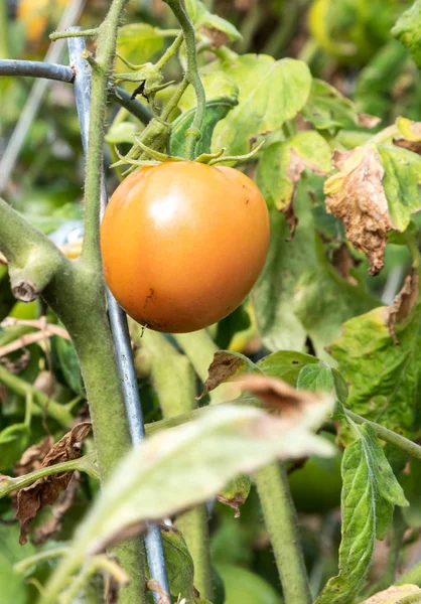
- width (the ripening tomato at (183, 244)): 73 mm
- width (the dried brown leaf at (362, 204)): 29 mm
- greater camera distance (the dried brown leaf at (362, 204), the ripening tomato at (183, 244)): The dried brown leaf
